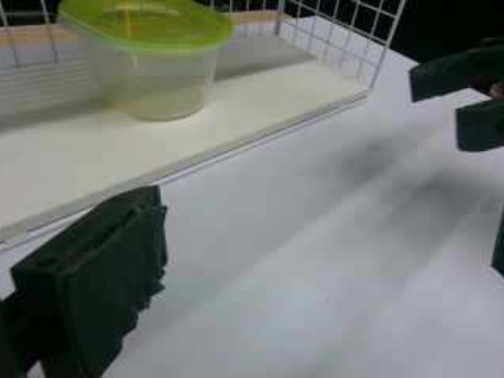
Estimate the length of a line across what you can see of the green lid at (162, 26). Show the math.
Physical size ≈ 10.6 cm
Endpoints: (65, 26), (232, 26)
Apparent size = 232 − 65 = 167 px
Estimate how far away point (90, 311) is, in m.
0.060
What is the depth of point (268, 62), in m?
0.371
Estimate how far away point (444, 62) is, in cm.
22.5
